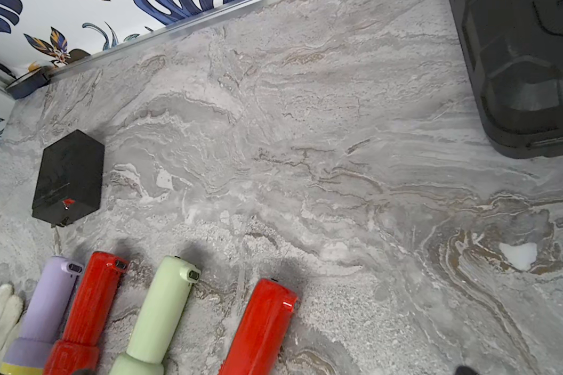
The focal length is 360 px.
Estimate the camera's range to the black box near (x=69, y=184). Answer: about 44.2cm
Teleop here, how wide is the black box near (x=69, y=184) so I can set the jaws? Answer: about 8.1cm
